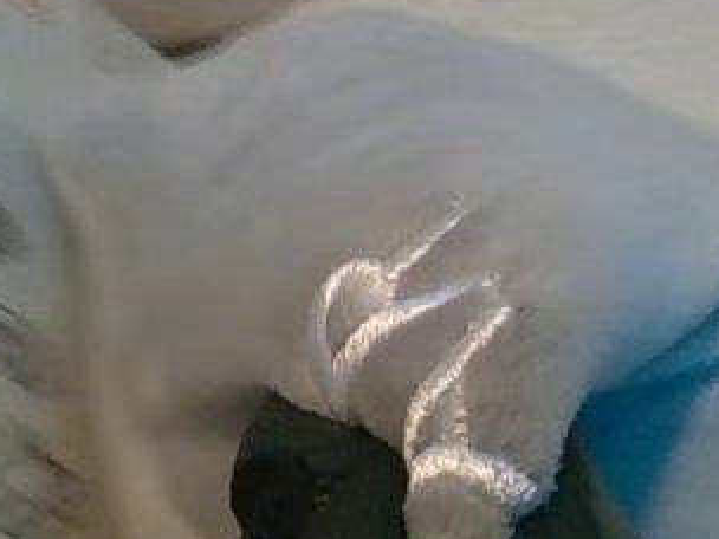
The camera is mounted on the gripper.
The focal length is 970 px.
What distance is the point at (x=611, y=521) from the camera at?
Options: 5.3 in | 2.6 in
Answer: 2.6 in
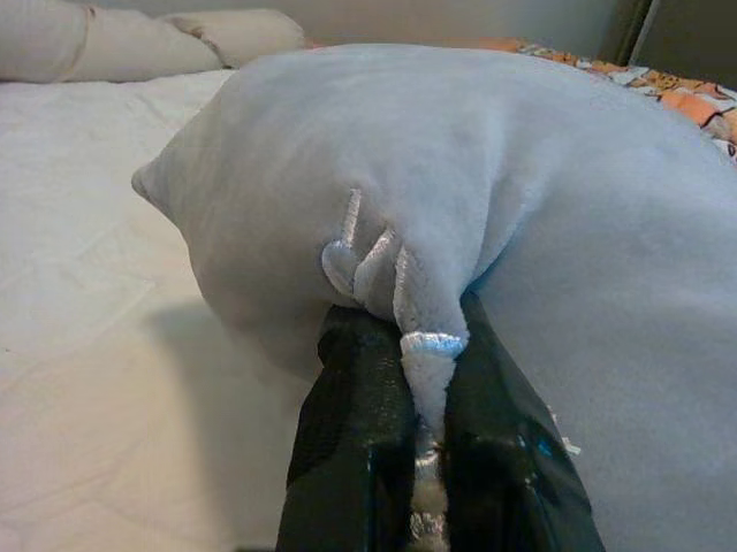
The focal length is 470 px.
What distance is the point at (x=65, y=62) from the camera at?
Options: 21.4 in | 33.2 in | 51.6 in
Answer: 33.2 in
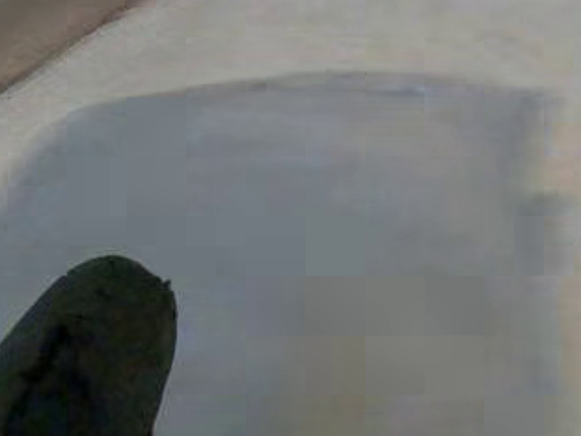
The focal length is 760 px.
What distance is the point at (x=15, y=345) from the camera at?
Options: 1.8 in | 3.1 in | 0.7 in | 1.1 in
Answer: 3.1 in
